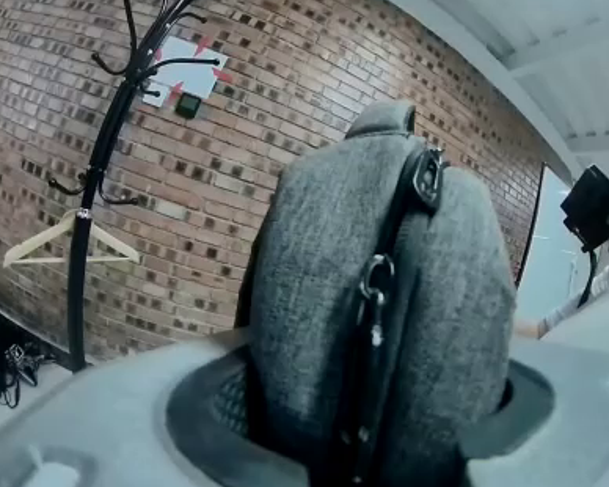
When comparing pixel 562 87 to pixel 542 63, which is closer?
pixel 542 63

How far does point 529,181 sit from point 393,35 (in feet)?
5.238

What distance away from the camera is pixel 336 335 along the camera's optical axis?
0.080 metres

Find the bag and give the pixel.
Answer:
[371,297]

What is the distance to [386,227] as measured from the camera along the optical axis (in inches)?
3.08

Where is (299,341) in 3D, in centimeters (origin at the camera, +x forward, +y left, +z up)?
(8.2, 0.3, -3.4)

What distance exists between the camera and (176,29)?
0.772 meters

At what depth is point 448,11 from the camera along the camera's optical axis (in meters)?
0.936

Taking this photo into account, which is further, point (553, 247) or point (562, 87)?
point (562, 87)

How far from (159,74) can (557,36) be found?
2440 mm

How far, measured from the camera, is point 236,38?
2.725 ft

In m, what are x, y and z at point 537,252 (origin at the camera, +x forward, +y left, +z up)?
(0.742, -1.018, -0.078)

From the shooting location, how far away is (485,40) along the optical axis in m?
1.023

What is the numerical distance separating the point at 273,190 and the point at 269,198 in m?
0.039

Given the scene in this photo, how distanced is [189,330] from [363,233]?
4.018 feet

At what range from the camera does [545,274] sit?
2.609 feet

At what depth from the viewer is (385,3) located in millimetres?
863
